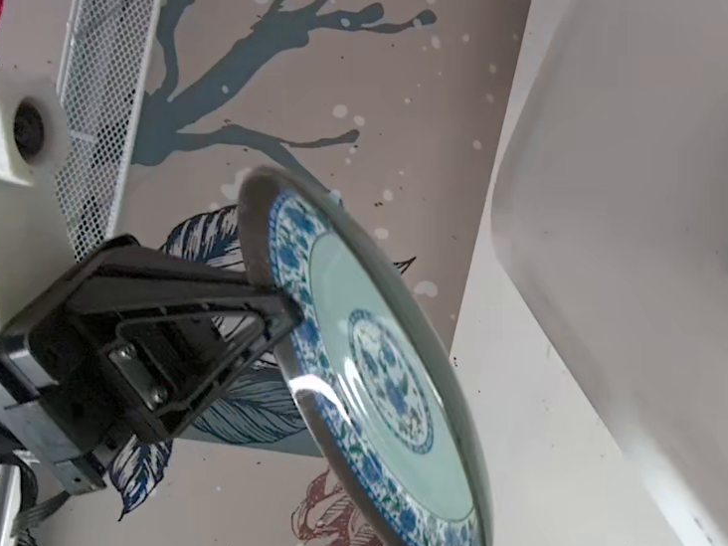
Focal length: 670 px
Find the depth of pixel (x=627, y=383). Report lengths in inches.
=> 9.3
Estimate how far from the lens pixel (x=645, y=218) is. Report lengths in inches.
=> 14.3
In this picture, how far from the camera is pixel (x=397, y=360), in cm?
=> 23.1
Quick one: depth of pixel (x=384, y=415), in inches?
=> 10.3
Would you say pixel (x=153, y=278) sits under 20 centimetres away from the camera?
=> no
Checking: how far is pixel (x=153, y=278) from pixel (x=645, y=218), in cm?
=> 24.9
